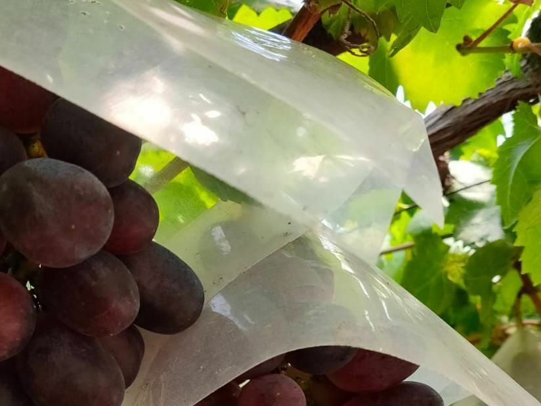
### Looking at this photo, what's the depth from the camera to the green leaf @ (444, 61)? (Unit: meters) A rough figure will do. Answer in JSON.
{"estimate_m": 0.48}

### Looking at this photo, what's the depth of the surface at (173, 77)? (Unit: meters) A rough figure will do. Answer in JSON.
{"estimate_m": 0.25}

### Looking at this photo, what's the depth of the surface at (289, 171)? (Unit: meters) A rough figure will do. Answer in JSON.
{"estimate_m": 0.26}

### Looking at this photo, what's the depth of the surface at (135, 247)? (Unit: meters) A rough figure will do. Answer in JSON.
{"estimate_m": 0.27}

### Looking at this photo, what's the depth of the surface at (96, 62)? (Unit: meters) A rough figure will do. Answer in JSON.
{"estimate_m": 0.25}

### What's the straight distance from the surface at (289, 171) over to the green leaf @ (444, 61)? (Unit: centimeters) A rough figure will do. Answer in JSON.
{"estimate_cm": 26}

